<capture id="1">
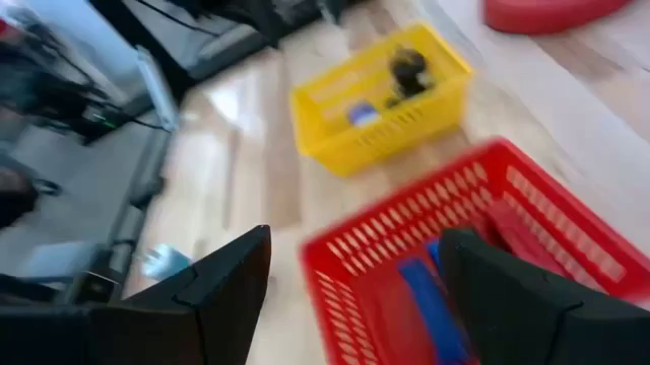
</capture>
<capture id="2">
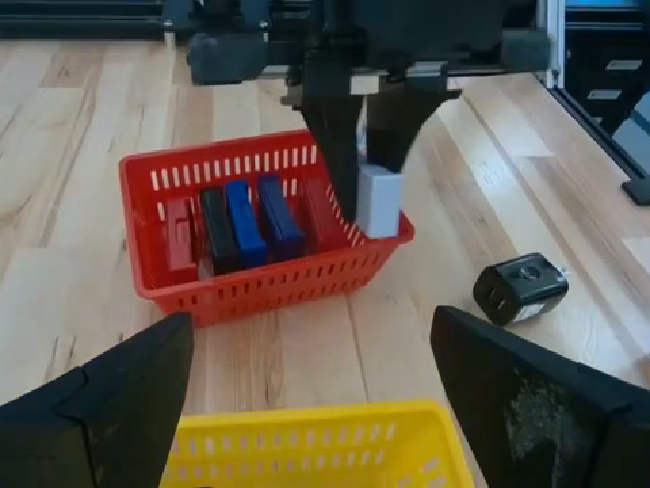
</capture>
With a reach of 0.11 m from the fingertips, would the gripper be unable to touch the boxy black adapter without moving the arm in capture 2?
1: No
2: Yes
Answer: 2: Yes
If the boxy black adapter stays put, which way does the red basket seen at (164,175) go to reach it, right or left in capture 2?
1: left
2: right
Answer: 2: right
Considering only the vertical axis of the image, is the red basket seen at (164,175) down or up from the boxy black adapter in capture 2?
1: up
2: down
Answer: 1: up
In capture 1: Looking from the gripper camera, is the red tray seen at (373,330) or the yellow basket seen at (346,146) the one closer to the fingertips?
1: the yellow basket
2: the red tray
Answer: 2: the red tray
